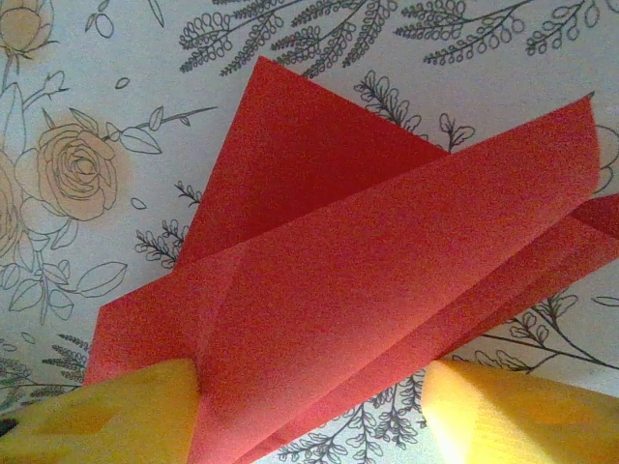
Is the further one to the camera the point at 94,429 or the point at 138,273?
the point at 138,273

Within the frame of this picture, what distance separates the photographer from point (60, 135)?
10.0cm

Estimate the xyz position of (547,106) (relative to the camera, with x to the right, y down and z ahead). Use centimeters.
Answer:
(4.5, -2.4, 7.1)

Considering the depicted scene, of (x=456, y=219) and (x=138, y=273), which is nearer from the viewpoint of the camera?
(x=456, y=219)

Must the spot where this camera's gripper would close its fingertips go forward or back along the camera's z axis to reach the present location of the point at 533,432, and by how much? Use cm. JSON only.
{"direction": "back", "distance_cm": 3.6}

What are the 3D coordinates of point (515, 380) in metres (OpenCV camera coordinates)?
(0.040, 0.030, 0.074)

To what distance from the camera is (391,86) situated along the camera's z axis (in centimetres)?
7.7

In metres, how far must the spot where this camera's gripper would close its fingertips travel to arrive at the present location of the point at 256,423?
0.02

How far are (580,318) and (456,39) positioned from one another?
0.06 metres

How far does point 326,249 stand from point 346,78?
37 mm

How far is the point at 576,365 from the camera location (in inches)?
3.19

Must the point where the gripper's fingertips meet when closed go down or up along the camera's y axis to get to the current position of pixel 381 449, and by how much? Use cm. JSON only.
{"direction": "down", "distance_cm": 2.2}

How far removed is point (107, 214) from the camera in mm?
102

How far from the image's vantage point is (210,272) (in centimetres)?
9.4

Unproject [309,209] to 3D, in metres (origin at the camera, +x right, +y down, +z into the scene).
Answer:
(-0.001, -0.005, 0.087)

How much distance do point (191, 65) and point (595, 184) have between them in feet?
0.29

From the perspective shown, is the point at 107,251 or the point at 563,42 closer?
the point at 563,42

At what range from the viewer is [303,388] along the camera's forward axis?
0.09 metres

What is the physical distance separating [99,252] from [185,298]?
31mm

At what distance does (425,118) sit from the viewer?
77 millimetres

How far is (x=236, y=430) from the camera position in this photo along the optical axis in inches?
3.85

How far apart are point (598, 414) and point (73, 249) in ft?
0.42

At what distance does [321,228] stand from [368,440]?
59 mm

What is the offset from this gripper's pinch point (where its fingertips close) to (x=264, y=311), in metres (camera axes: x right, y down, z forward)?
(-0.013, -0.017, -0.004)

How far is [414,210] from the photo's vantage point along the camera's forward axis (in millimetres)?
77
